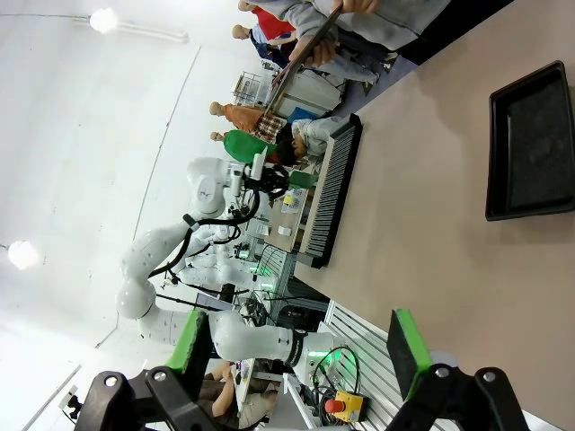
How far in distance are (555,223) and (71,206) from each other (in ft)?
19.857

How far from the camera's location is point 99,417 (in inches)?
2.88

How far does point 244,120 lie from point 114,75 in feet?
10.153

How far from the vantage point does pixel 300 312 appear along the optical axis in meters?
2.554

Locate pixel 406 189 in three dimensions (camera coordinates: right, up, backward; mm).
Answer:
(237, 70, -627)

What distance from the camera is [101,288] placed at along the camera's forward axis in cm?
498.6

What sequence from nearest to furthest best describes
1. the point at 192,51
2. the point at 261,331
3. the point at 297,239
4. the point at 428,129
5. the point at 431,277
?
1. the point at 431,277
2. the point at 428,129
3. the point at 261,331
4. the point at 297,239
5. the point at 192,51

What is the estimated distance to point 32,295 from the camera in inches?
173.70

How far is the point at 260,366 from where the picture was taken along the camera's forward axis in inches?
86.76

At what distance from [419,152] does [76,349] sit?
499.8cm

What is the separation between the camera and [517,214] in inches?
12.05

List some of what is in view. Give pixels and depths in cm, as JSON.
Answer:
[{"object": "tray", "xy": [535, 144], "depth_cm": 30.8}]

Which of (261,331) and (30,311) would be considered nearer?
(261,331)

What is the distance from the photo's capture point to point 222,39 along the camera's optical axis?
5313mm

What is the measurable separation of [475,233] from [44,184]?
6.183 meters

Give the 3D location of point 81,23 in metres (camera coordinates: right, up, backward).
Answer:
(-4.095, 3.924, -4.496)

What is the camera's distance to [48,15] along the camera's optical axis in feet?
12.638

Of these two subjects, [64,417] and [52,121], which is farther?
[52,121]
